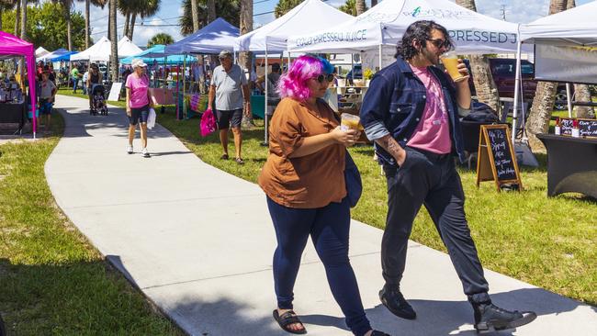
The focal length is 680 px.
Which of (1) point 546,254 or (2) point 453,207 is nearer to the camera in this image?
(2) point 453,207

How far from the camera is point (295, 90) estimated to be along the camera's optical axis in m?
3.58

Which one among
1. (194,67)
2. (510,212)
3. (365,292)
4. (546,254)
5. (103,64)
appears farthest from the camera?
(103,64)

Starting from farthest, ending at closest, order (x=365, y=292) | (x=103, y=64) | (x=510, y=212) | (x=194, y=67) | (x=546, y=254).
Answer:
(x=103, y=64)
(x=194, y=67)
(x=510, y=212)
(x=546, y=254)
(x=365, y=292)

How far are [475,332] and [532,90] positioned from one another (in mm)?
21641

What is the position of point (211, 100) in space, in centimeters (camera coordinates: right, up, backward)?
(-139, 108, -1085)

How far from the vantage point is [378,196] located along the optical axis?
8203 millimetres

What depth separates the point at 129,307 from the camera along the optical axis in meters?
4.28

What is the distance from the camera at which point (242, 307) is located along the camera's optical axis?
4348 mm

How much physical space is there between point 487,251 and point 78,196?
469 centimetres

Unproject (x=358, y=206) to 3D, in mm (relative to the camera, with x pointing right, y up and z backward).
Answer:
(672, -426, -7586)

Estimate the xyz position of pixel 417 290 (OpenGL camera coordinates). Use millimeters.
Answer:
(822, -848, -4695)

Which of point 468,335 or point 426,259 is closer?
point 468,335

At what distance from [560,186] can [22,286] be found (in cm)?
577

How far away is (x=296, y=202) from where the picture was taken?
358cm

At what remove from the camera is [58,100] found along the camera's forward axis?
29.8m

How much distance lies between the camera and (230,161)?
1108 centimetres

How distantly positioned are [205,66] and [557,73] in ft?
63.4

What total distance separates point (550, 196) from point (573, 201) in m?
0.28

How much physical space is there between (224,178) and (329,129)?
592cm

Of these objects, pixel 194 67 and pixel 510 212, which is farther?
pixel 194 67

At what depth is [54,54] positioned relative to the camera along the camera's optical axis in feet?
168

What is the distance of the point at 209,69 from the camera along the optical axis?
26156mm
